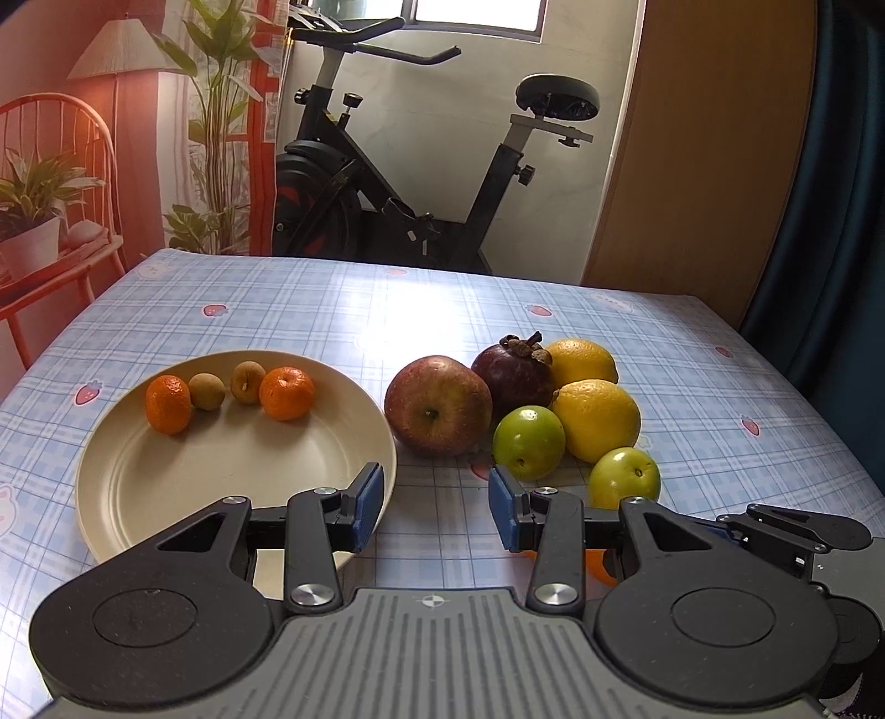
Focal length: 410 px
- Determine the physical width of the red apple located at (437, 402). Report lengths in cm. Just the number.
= 6.3
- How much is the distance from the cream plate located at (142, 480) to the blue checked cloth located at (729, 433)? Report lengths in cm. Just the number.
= 47.6
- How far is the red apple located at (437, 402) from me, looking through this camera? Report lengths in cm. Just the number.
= 23.5
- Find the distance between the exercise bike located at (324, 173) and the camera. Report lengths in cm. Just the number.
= 106.1
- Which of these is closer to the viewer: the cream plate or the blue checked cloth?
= cream plate
